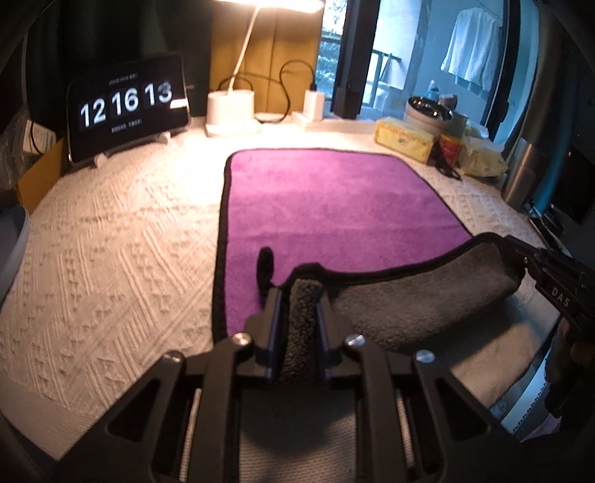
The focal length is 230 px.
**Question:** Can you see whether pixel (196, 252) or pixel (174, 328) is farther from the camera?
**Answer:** pixel (196, 252)

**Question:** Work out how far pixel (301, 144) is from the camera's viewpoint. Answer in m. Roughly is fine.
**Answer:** ~0.36m

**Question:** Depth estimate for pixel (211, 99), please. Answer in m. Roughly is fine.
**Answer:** ~0.34m

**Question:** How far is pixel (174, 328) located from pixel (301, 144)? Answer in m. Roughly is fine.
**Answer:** ~0.34m

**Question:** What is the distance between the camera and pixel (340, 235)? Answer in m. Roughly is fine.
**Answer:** ~0.21m

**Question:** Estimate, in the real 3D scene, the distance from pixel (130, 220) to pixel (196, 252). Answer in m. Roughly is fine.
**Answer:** ~0.10m

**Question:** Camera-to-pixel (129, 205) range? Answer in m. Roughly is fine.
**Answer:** ~0.21m

